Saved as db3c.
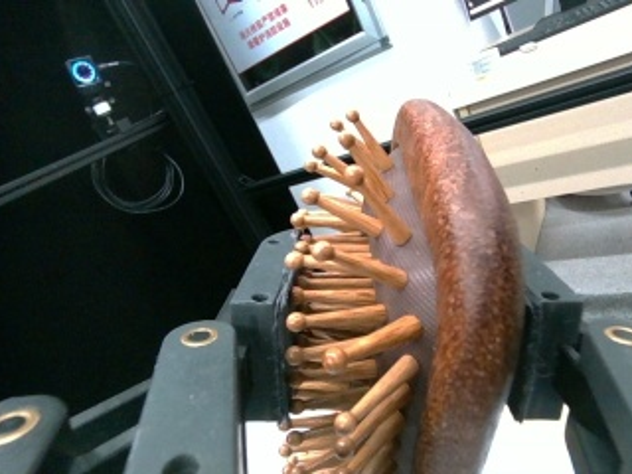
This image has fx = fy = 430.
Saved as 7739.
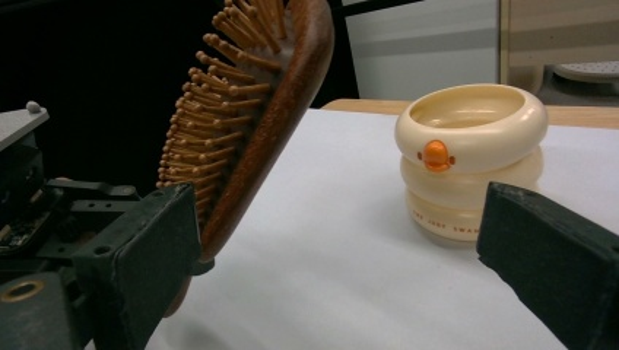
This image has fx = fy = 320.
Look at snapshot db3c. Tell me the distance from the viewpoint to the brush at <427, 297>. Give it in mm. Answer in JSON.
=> {"estimate_mm": 77}
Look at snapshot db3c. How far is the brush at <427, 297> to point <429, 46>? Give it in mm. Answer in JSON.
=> {"estimate_mm": 1239}
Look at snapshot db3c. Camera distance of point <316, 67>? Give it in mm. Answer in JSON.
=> {"estimate_mm": 1364}
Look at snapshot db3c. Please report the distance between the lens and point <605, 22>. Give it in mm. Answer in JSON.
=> {"estimate_mm": 1031}
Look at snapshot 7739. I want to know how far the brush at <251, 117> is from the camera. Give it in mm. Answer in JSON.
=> {"estimate_mm": 117}
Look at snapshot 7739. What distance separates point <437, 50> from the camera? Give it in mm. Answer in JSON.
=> {"estimate_mm": 1385}
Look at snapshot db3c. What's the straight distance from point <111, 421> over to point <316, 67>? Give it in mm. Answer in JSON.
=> {"estimate_mm": 1413}
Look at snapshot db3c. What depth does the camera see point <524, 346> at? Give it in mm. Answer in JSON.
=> {"estimate_mm": 79}
